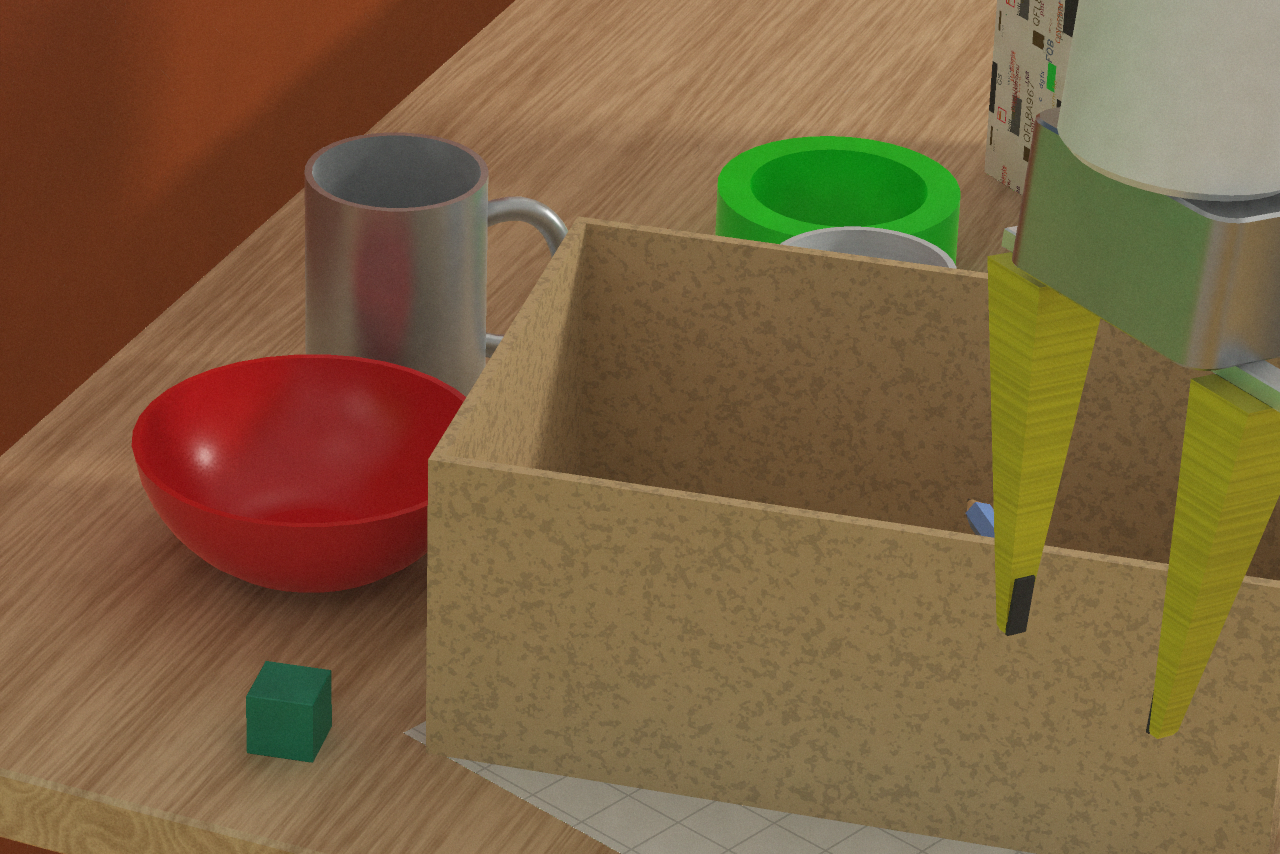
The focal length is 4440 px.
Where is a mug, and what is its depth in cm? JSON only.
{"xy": [405, 252], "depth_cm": 174.2}
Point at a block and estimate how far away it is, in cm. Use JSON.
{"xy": [289, 711], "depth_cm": 156.9}
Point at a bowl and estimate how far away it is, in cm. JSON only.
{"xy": [297, 467], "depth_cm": 174.1}
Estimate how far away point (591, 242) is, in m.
1.697
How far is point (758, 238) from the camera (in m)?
1.865
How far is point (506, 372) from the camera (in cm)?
160.1
